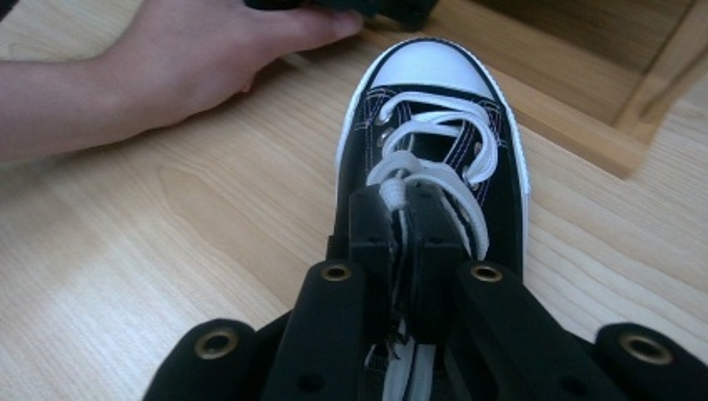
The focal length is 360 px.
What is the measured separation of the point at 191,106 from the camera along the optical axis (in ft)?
0.637

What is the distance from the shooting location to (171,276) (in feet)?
0.590

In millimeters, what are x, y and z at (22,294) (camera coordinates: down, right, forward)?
(47, -163, 178)

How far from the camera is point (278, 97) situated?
0.232 meters

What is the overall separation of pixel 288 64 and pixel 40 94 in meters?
0.135

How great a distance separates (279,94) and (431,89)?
0.366 feet

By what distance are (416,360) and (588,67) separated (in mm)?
230

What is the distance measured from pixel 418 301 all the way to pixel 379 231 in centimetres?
1.8

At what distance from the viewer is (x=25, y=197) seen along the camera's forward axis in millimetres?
204

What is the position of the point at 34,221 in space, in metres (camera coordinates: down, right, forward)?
(0.012, -0.174, 0.197)

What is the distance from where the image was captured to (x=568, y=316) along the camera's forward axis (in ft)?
0.541

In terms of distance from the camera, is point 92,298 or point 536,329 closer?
point 536,329

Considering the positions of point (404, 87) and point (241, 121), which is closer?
point (404, 87)

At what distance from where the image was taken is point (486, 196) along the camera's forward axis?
13.7cm

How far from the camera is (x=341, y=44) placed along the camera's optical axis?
0.253 metres

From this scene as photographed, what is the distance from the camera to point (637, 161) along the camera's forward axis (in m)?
0.191

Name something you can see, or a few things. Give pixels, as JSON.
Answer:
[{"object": "white laces", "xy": [433, 157]}]

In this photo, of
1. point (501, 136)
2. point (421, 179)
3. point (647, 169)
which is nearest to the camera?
point (421, 179)
